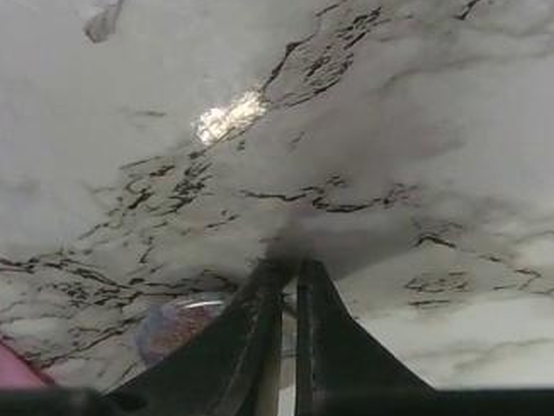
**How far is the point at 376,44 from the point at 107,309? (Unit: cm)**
approx 10 cm

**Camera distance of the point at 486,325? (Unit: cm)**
Its depth is about 15 cm.

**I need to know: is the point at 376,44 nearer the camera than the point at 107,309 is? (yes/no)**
Yes

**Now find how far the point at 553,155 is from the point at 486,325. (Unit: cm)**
I'd say 5 cm.

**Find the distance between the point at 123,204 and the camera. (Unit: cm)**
Roughly 15 cm.

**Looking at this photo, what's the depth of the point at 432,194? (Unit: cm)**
Depth: 13 cm.

